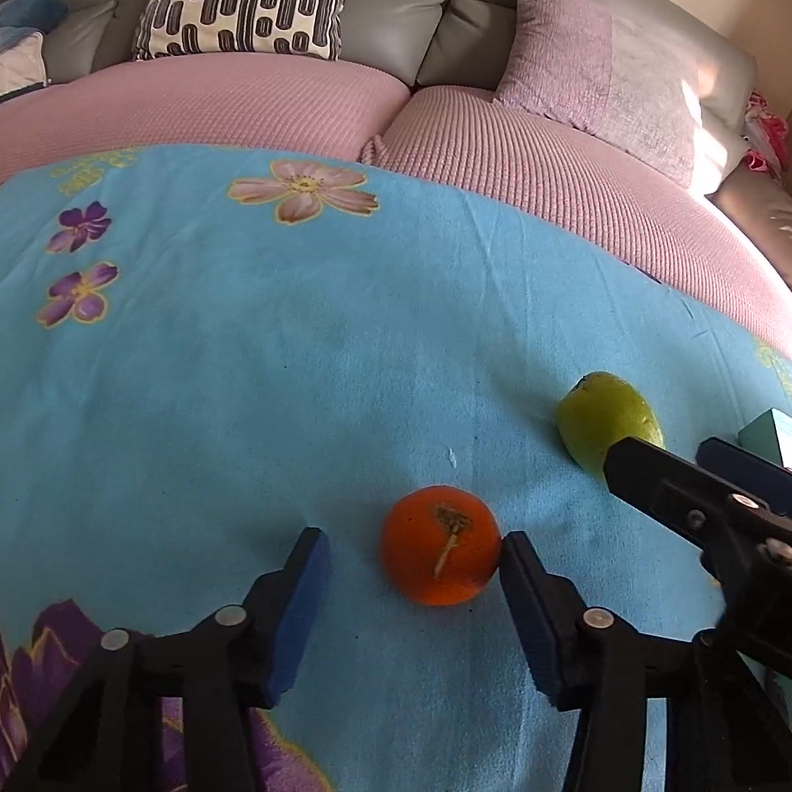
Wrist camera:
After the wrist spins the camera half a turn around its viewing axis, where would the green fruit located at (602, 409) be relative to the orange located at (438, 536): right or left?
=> left
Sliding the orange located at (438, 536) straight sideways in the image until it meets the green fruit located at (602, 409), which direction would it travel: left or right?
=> right
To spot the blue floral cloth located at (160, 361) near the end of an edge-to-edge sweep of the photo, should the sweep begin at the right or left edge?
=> right
